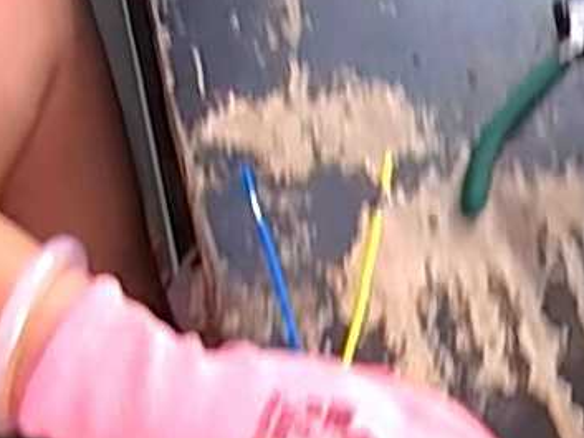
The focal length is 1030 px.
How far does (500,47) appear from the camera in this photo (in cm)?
50.4

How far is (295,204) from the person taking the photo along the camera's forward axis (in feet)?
1.478

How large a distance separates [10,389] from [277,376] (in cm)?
8.7

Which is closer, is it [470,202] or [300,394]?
[300,394]

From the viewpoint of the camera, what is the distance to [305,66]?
487mm

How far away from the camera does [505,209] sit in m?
0.466

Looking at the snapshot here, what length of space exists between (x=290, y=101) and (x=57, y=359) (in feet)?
0.619

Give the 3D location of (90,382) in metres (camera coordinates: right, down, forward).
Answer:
(-0.065, 0.053, 0.334)

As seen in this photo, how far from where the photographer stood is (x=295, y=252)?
0.440 metres

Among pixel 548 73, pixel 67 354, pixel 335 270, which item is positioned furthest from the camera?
pixel 548 73

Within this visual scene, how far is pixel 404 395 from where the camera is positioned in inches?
14.06

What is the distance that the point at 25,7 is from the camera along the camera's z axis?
1.722 ft

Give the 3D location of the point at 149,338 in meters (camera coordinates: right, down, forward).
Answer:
(-0.048, 0.040, 0.349)

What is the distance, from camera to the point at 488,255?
45.6 centimetres

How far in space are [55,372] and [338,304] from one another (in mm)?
141

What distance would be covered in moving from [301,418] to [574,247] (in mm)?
188

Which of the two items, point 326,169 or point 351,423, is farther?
point 326,169

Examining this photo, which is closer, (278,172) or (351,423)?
(351,423)

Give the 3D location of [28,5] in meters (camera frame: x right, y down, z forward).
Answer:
(-0.135, -0.110, 0.525)

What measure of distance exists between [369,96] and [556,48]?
0.325 feet

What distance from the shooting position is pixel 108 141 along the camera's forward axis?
1.792 ft

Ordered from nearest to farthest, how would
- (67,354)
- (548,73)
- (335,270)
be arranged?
(67,354) → (335,270) → (548,73)

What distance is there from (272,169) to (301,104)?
1.51 inches
